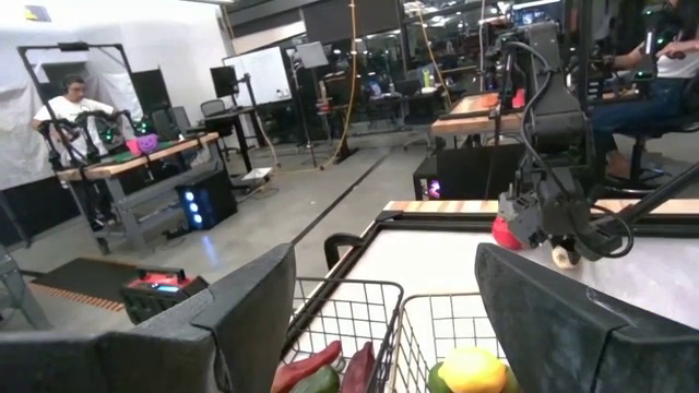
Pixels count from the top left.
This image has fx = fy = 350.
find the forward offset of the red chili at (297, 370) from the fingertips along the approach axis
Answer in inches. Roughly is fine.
11 in
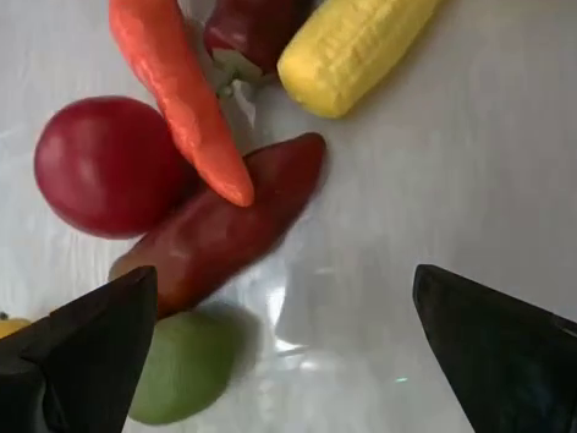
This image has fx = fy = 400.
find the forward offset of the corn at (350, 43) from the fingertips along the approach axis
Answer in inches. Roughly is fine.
3 in
